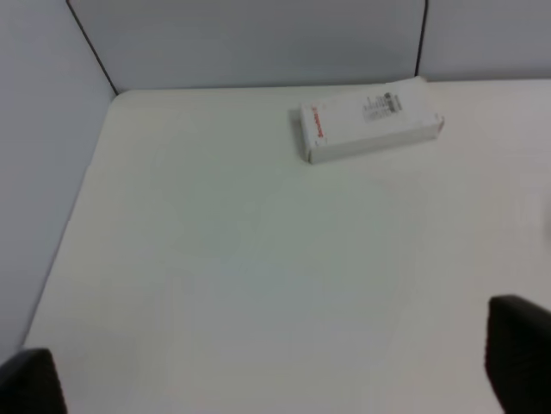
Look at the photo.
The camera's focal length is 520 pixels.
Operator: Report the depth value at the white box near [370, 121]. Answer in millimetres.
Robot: 602 millimetres.
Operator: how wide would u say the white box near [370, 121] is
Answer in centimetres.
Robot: 7.3 centimetres.
